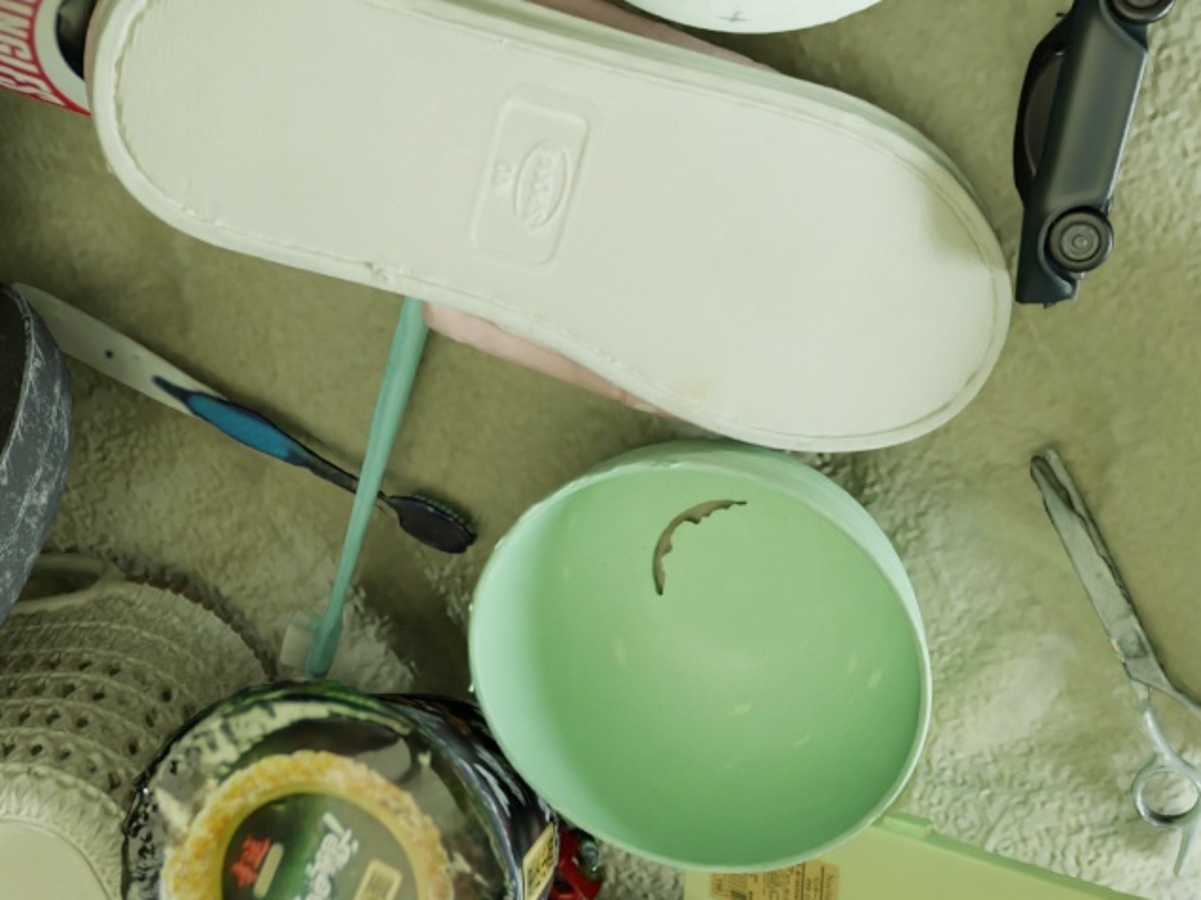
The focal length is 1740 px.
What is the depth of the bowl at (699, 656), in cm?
57.4
